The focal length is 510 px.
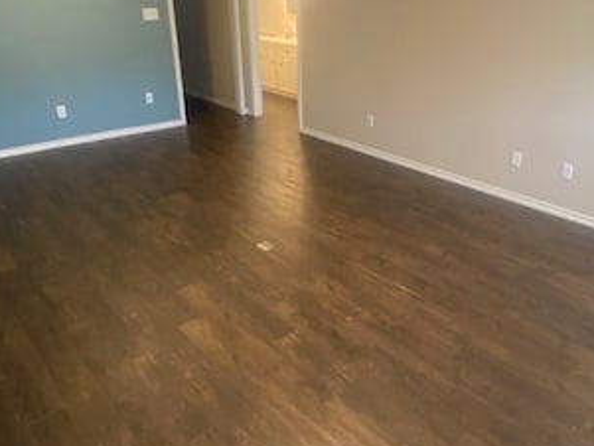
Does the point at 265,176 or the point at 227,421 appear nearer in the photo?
the point at 227,421

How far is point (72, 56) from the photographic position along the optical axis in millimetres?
5250

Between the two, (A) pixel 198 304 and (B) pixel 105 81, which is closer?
(A) pixel 198 304

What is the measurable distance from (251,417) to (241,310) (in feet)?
2.42

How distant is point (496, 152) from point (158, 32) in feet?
12.7

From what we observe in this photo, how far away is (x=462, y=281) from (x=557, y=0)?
6.69 ft

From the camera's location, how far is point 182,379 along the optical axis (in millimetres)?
2397

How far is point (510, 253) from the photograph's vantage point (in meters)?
3.31

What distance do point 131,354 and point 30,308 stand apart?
76cm

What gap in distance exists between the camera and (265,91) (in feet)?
26.1

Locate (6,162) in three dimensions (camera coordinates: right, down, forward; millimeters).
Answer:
(-2745, -599, 5077)

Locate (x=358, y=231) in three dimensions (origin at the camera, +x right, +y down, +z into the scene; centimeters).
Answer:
(45, 5, 364)

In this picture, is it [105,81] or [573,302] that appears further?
[105,81]

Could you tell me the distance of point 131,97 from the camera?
576 cm

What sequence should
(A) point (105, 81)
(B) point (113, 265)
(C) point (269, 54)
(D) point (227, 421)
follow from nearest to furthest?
(D) point (227, 421), (B) point (113, 265), (A) point (105, 81), (C) point (269, 54)

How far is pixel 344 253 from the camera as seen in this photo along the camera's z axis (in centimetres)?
337

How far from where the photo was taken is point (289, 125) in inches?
243

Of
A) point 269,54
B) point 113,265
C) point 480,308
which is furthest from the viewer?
point 269,54

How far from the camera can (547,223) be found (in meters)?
3.68

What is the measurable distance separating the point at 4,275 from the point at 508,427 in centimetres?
289

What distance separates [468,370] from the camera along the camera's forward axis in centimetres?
238

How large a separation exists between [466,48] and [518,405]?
283 centimetres

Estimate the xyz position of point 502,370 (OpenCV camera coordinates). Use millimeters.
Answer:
(958, 671, 2370)
